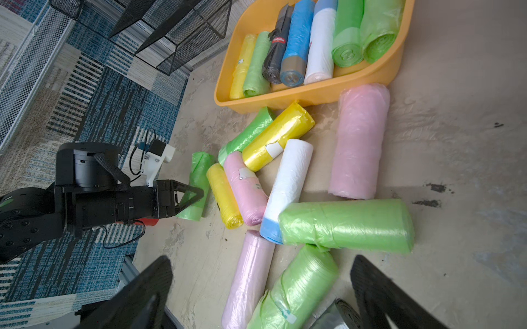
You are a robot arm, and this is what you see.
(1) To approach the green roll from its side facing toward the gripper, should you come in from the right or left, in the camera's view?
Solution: left
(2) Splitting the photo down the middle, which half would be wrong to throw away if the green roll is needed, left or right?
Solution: right
